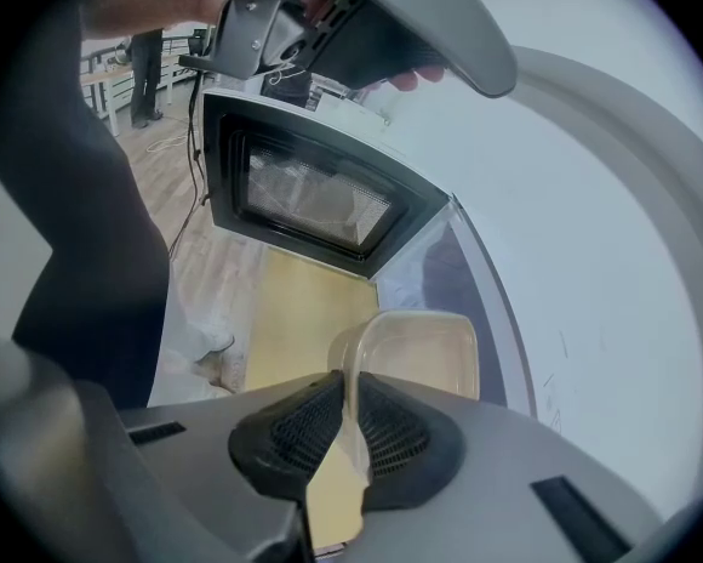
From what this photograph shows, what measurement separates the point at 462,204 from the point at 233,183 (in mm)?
334

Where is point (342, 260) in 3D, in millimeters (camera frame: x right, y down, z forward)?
(-18, -42, 355)

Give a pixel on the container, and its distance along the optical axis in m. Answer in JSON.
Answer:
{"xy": [428, 352], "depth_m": 0.149}

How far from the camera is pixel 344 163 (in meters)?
0.20

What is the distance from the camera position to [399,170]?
19.6cm

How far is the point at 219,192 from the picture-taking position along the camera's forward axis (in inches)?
9.31

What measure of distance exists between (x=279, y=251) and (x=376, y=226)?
19.6cm

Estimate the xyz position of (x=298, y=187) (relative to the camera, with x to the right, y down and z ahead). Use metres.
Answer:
(-0.077, -0.138, 0.245)

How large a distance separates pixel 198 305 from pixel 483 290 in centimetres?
116.1

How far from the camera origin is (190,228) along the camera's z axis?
94.8 centimetres

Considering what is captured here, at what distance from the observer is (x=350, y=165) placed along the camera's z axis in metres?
0.20

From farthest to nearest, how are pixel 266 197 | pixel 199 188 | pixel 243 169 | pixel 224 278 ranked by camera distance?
pixel 199 188 > pixel 224 278 > pixel 266 197 > pixel 243 169

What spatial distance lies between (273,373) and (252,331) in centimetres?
7.3

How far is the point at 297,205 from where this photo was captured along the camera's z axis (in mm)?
274

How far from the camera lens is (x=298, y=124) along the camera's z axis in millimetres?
160

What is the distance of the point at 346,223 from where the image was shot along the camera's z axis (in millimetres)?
298

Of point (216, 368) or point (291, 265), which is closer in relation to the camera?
point (291, 265)

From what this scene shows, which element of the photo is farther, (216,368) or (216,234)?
(216,234)
